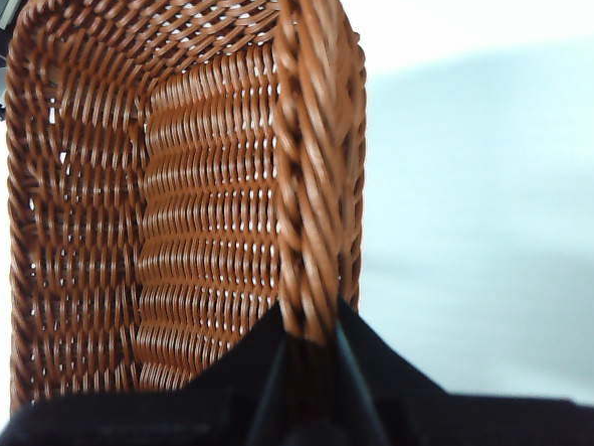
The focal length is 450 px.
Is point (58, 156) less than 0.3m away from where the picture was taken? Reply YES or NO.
YES
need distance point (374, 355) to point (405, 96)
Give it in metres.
about 0.300m
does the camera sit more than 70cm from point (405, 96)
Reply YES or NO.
NO
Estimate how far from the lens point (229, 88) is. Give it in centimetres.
about 21.2cm
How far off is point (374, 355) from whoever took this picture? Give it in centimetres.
about 9.3cm
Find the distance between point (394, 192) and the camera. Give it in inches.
about 13.0in
